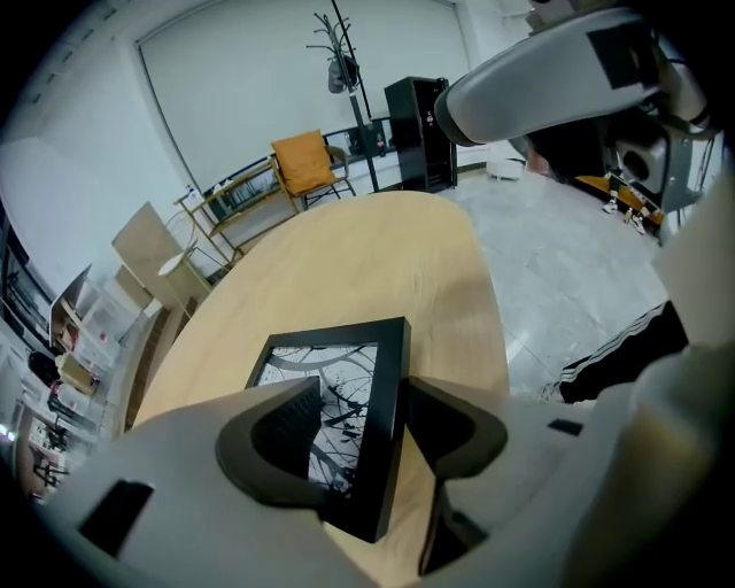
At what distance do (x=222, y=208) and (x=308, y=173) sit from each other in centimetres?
108.2

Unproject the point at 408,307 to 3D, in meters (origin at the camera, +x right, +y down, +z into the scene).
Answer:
(0.044, 0.014, 0.180)

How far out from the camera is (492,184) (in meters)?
1.640

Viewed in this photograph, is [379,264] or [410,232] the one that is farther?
[410,232]

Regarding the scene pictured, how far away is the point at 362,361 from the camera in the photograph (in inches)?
4.29

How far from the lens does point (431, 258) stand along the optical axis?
22.4 centimetres

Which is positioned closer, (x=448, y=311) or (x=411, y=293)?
(x=448, y=311)

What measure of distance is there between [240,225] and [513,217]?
2.354 meters

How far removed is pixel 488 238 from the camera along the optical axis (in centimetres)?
101.8

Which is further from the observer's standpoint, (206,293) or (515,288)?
(206,293)

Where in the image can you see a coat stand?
(340,57)

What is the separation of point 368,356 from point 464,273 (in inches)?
6.23

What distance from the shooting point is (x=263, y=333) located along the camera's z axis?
19.8 centimetres

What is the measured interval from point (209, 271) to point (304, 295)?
1825 millimetres

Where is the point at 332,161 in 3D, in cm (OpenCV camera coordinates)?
(-32.5, -127.1, 140.8)

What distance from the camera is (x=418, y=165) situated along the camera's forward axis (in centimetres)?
135.5

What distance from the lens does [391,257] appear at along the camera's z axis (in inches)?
9.59

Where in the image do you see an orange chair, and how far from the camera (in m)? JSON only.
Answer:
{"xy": [304, 160], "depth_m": 1.074}

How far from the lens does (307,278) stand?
255 mm
